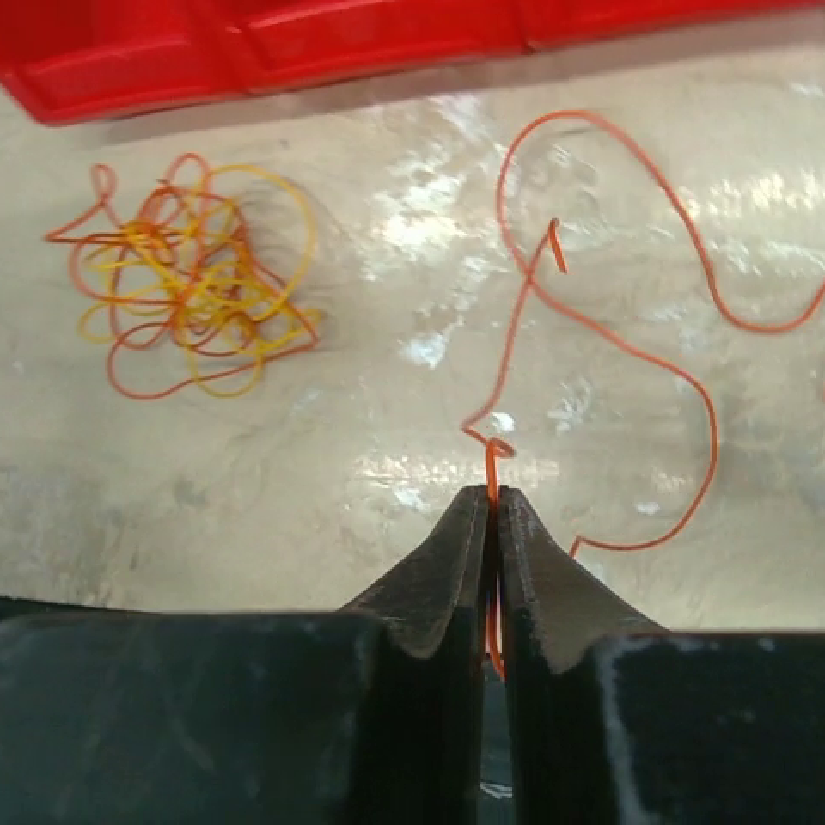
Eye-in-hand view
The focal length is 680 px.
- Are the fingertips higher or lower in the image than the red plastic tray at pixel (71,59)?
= lower
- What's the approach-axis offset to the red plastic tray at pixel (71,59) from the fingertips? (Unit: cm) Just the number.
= 22.0
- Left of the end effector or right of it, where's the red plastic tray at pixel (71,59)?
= left
